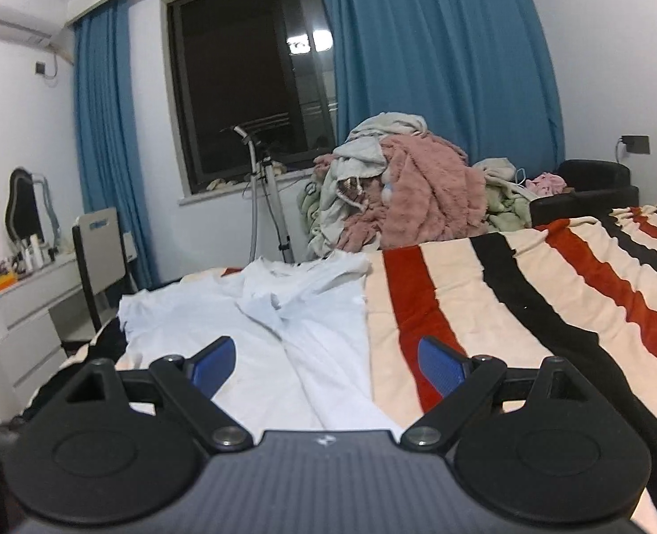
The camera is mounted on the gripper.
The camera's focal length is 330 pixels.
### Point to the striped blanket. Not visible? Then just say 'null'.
column 523, row 320

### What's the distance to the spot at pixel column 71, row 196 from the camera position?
Approximately 159.8 cm.

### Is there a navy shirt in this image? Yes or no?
No.

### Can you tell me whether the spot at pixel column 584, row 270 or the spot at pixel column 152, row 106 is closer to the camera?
The spot at pixel column 584, row 270.

